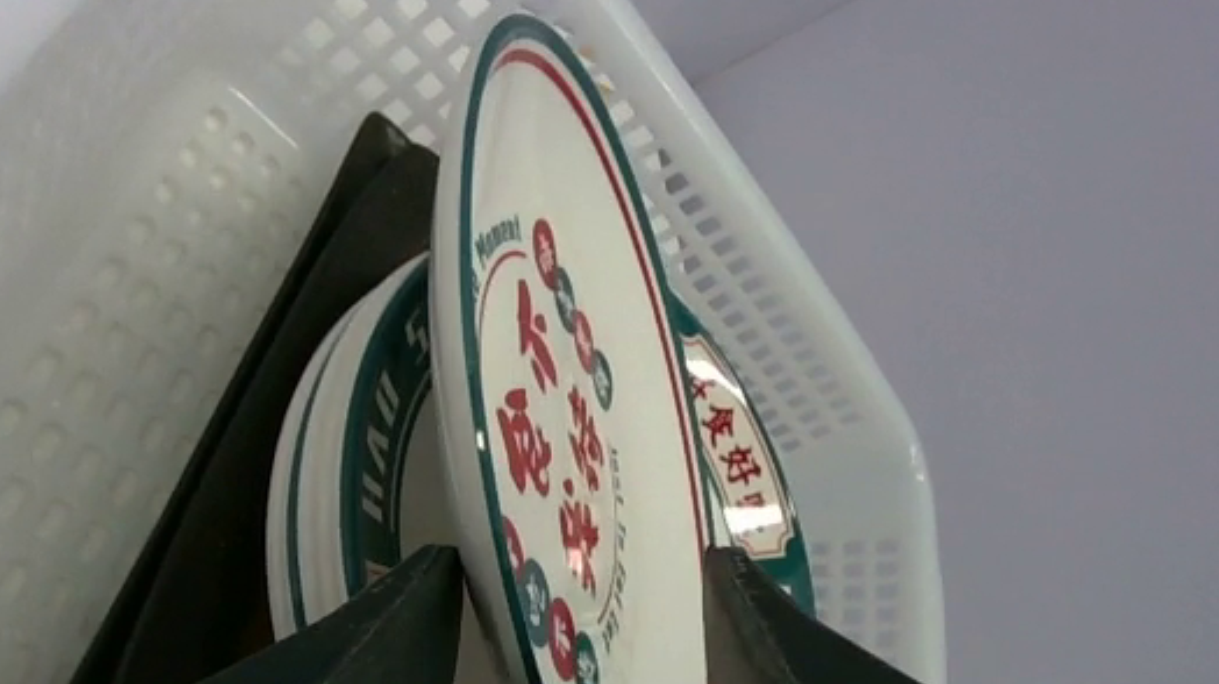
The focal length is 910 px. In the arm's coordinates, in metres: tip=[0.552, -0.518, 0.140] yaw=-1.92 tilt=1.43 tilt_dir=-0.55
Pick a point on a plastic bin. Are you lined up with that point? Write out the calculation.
Plastic bin: pixel (122, 91)
Spot straight below the gripper: (213, 661)
Gap right in the image: about -0.055 m
Gap up in the image: about 0.128 m
Image right, in the arm's axes = (cos(yaw), sin(yaw)) = (cos(-1.92), sin(-1.92)) = (-0.342, -0.940)
Image up, in the arm's axes = (-sin(yaw), cos(yaw)) = (0.940, -0.342)
Move = gap right * image right + gap up * image up = -0.055 * (-0.342, -0.940) + 0.128 * (0.940, -0.342) = (0.139, 0.008) m
Target = tip + move = (0.552, -0.518) + (0.139, 0.008) = (0.691, -0.510) m
Distance to move = sqrt(0.139^2 + 0.008^2) = 0.139 m
Lined up (within 0.02 m)? 0.139 >= 0.02, so no
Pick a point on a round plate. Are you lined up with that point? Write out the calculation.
Round plate: pixel (566, 208)
Spot straight below the gripper: (213, 661)
Gap right in the image: about 0.009 m
Gap up in the image: about 0.087 m
Image right, in the arm's axes = (cos(yaw), sin(yaw)) = (cos(-1.92), sin(-1.92)) = (-0.342, -0.940)
Image up, in the arm's axes = (-sin(yaw), cos(yaw)) = (0.940, -0.342)
Move = gap right * image right + gap up * image up = 0.009 * (-0.342, -0.940) + 0.087 * (0.940, -0.342) = (0.079, -0.038) m
Target = tip + move = (0.552, -0.518) + (0.079, -0.038) = (0.631, -0.556) m
Distance to move = sqrt(0.079^2 + (-0.038)^2) = 0.088 m
Lined up (within 0.02 m)? 0.088 >= 0.02, so no
